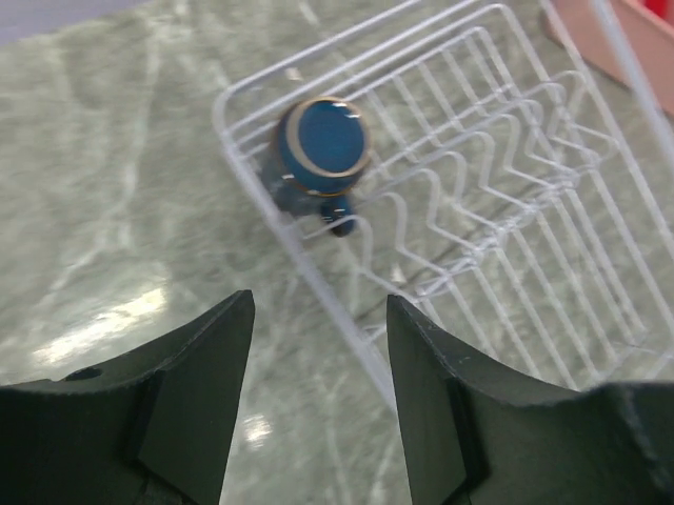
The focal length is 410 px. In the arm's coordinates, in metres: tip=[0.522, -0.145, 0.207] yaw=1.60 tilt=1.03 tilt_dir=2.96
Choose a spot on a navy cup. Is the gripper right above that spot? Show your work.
Navy cup: pixel (323, 145)
Going straight down, the gripper lands at: (253, 302)
Error right in the picture ≈ 0.024 m
Error up in the picture ≈ 0.091 m
Picture right, in the arm's axes = (cos(yaw), sin(yaw)) = (cos(1.60), sin(1.60)) = (-0.029, 1.000)
Picture up, in the arm's axes = (-sin(yaw), cos(yaw)) = (-1.000, -0.029)
Move = error right × picture right + error up × picture up = 0.024 × (-0.029, 1.000) + 0.091 × (-1.000, -0.029) = (-0.092, 0.021) m
Target = tip + move = (0.522, -0.145) + (-0.092, 0.021) = (0.430, -0.124) m
Length of the move = √((-0.092)² + 0.021²) = 0.094 m
Lined up (within 0.02 m)? 0.094 ≥ 0.02, so no
